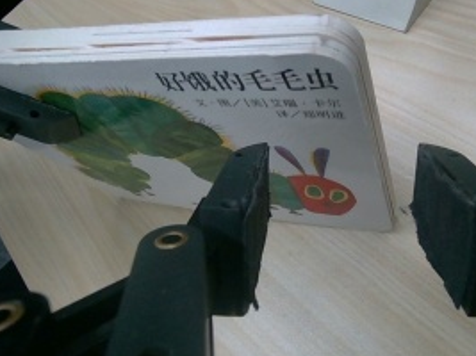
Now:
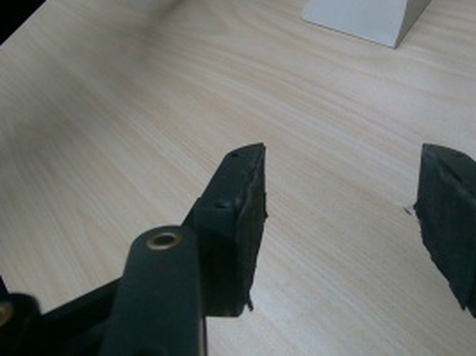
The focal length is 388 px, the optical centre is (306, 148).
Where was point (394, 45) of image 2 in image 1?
[405, 29]
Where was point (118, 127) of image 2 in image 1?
hidden
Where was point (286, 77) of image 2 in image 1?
hidden
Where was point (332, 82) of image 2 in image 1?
hidden
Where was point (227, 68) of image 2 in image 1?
hidden
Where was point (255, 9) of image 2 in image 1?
out of view
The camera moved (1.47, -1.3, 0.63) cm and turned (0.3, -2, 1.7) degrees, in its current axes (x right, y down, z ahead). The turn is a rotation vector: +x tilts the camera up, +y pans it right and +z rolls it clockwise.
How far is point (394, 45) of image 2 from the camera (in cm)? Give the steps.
In image 1: (405, 29)
Lens distortion: small
Without the rotation = (405, 29) rotated by (-0.3, 2, -1.7) degrees = (416, 27)
Parallax in x = 416 − 394 = 22 px
Pixels from centre = 416 − 306 = 110 px
Depth = (focal length × move right − pixels from centre × move ahead) ÷ parallax = (388 × 1.47 − 110 × 0.63) ÷ 22 = (570.36 − 69.3) ÷ 22 = 501.06 ÷ 22 = 22.8 cm
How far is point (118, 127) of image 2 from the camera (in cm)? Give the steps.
In image 1: hidden, so can't triangulate
Depth by eye ≈ 29.6 cm
